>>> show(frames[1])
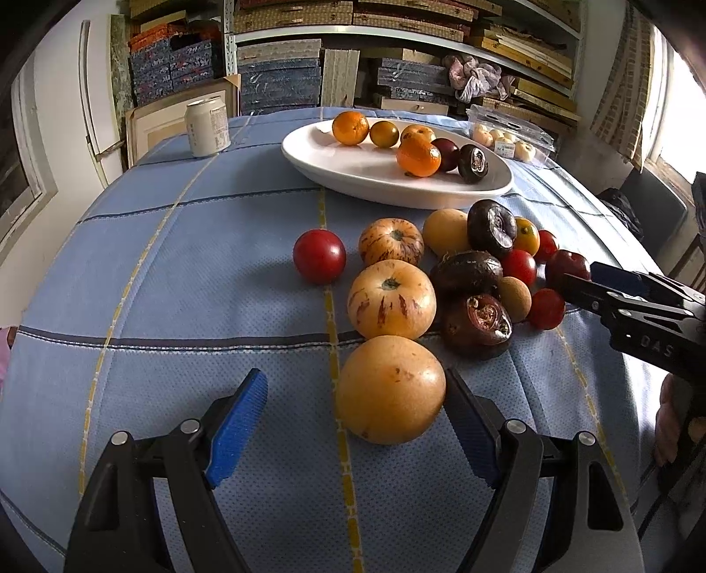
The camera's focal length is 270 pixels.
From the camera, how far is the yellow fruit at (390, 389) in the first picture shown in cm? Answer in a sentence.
The estimated depth of the yellow fruit at (390, 389) in the first picture shown from the camera is 9.4 centimetres.
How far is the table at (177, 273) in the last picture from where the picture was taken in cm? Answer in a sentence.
The range from the camera to the table at (177, 273) in the last picture is 16.9 centimetres.
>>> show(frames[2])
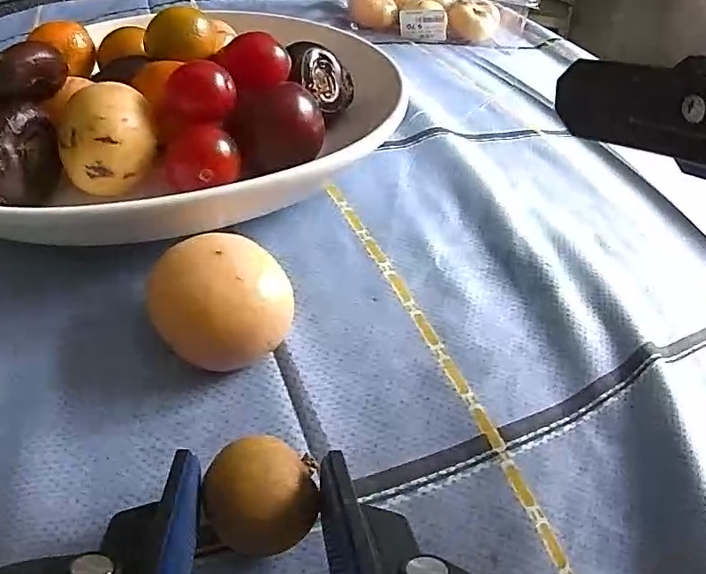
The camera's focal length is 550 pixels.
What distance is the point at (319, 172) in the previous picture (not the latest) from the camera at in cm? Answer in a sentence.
The point at (319, 172) in the previous picture (not the latest) is at a depth of 19.6 centimetres.
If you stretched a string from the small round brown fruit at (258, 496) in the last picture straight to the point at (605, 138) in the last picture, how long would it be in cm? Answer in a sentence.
Taking depth into account, the small round brown fruit at (258, 496) in the last picture and the point at (605, 138) in the last picture are 11.2 centimetres apart.
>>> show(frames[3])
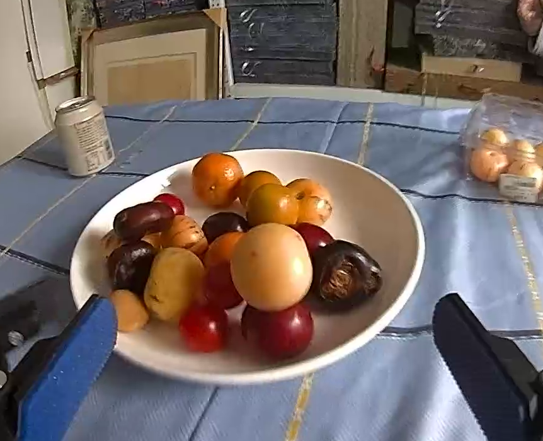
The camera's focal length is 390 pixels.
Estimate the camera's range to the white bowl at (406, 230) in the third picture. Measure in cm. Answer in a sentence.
The white bowl at (406, 230) in the third picture has a depth from the camera of 26.8 centimetres.
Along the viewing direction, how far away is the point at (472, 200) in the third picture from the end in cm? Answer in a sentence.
The estimated depth of the point at (472, 200) in the third picture from the end from the camera is 19.2 centimetres.
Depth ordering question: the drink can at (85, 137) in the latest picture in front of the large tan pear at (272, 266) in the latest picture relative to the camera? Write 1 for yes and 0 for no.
0
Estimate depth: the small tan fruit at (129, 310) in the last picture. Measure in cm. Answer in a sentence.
The small tan fruit at (129, 310) in the last picture has a depth from the camera of 22.1 centimetres.
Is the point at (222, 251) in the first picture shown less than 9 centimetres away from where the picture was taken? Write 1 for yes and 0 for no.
0
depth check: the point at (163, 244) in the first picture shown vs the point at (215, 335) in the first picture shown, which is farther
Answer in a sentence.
Checking the point at (163, 244) in the first picture shown against the point at (215, 335) in the first picture shown, the farther from the camera turns out to be the point at (163, 244) in the first picture shown.
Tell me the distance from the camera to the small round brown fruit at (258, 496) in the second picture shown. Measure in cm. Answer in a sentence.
The depth at the small round brown fruit at (258, 496) in the second picture shown is 11.0 centimetres.
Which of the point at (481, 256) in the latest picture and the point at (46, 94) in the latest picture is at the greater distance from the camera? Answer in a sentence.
Between the point at (481, 256) in the latest picture and the point at (46, 94) in the latest picture, the more distant from the lens is the point at (46, 94) in the latest picture.
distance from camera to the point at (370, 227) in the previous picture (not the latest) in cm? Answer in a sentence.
The depth of the point at (370, 227) in the previous picture (not the latest) is 22.2 centimetres.
